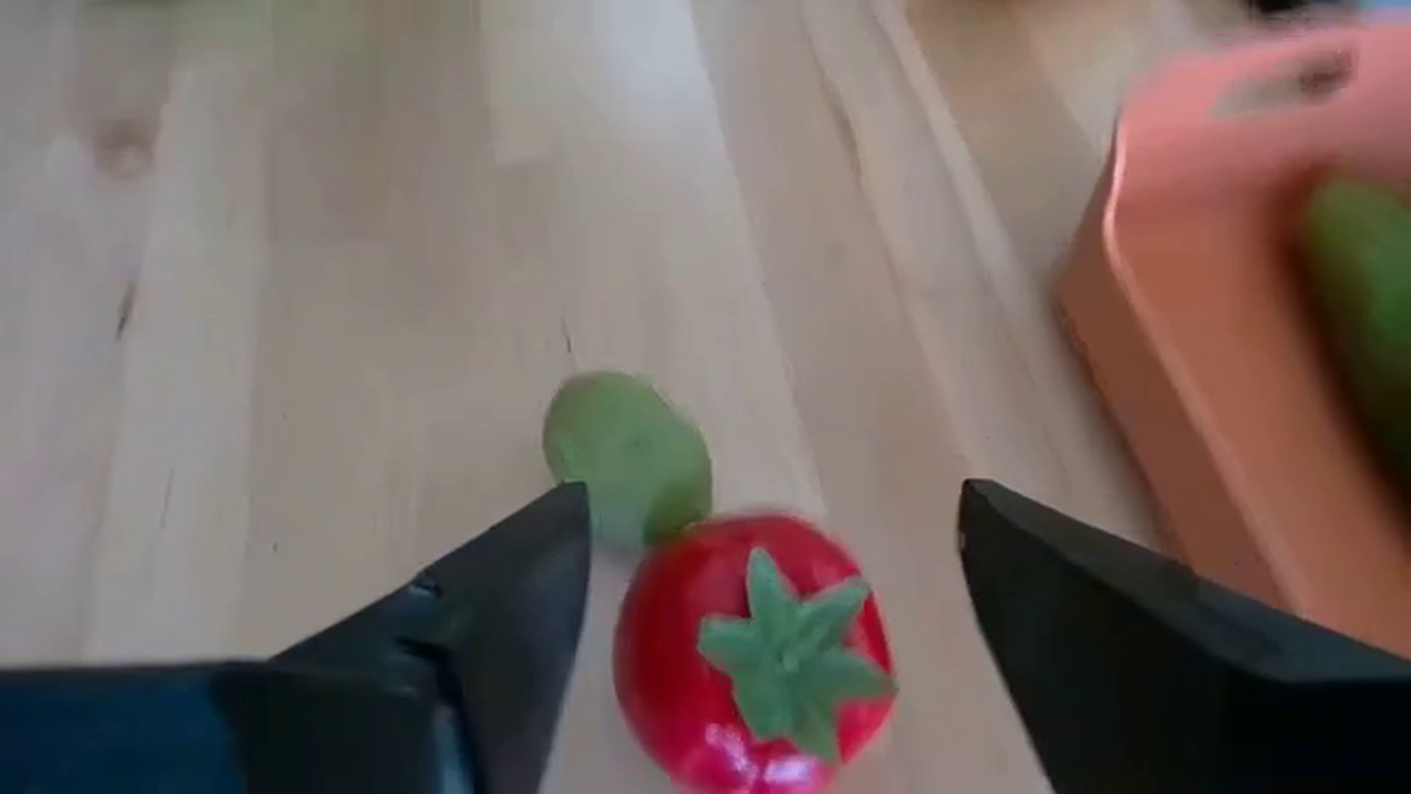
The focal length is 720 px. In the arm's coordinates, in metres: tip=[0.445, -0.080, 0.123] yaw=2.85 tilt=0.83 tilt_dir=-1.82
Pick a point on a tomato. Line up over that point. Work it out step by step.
Tomato: at (755, 647)
Where the gripper would land: (765, 596)
Error right in the image ≈ -0.003 m
Error up in the image ≈ -0.010 m
Image right, in the arm's axes = (cos(yaw), sin(yaw)) = (cos(2.85), sin(2.85)) = (-0.958, 0.287)
Image up, in the arm's axes = (-sin(yaw), cos(yaw)) = (-0.287, -0.958)
Move = error right × image right + error up × image up = -0.003 × (-0.958, 0.287) + (-0.010) × (-0.287, -0.958) = (0.006, 0.009) m
New position = tip + move = (0.445, -0.080) + (0.006, 0.009) = (0.451, -0.071) m
Distance to move = √(0.006² + 0.009²) = 0.011 m
Lined up before the move (within 0.02 m)? 0.011 < 0.02, so yes
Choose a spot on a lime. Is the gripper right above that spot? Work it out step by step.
Lime: at (633, 455)
Where the gripper would land: (765, 596)
Error right in the image ≈ -0.035 m
Error up in the image ≈ 0.045 m
Image right, in the arm's axes = (cos(yaw), sin(yaw)) = (cos(2.85), sin(2.85)) = (-0.958, 0.287)
Image up, in the arm's axes = (-sin(yaw), cos(yaw)) = (-0.287, -0.958)
Move = error right × image right + error up × image up = -0.035 × (-0.958, 0.287) + 0.045 × (-0.287, -0.958) = (0.021, -0.053) m
New position = tip + move = (0.445, -0.080) + (0.021, -0.053) = (0.466, -0.133) m
Distance to move = √(0.021² + (-0.053)²) = 0.057 m
Lined up (within 0.02 m)? 0.057 ≥ 0.02, so no
